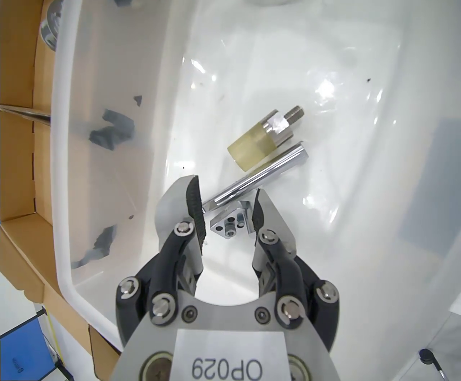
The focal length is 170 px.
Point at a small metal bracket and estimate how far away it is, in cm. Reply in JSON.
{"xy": [229, 224], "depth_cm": 15.5}
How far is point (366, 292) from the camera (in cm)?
13.5
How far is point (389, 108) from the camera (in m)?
0.112
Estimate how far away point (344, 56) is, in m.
0.116
